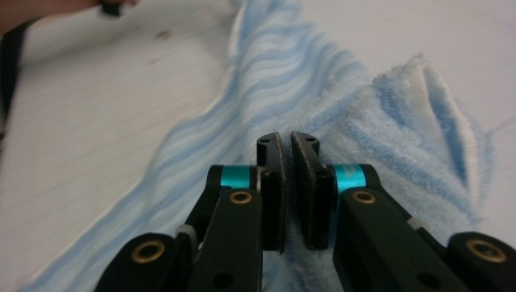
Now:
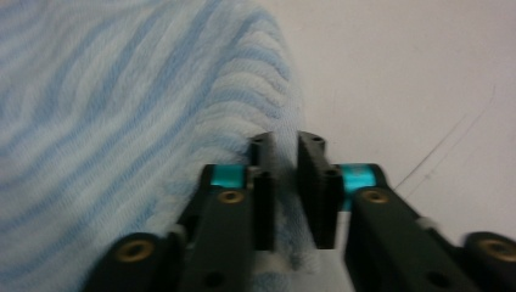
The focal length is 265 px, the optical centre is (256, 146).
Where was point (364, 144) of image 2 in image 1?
[466, 108]
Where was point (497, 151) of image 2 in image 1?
out of view
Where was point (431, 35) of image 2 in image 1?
out of view
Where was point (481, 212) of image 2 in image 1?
out of view
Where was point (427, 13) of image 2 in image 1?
out of view
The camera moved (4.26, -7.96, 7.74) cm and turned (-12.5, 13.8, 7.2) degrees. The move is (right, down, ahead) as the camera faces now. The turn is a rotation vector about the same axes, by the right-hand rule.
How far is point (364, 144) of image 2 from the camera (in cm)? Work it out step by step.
Match in image 1: (466, 108)
Lens distortion: small
Without the rotation = (466, 108) rotated by (12.5, -13.8, -7.2) degrees = (377, 35)
Parallax in y = 35 − 144 = -109 px
Pixels from centre = 35 − 146 = -111 px
Depth = (focal length × move down − pixels from centre × move ahead) ÷ parallax = (265 × (-7.96) − (-111) × 7.74) ÷ (-109) = (-2109.4 − (-859.14)) ÷ (-109) = -1250.26 ÷ (-109) = 11.5 cm
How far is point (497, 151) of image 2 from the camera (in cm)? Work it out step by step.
Match in image 1: out of view, so can't triangulate
Depth ≈ 11.2 cm
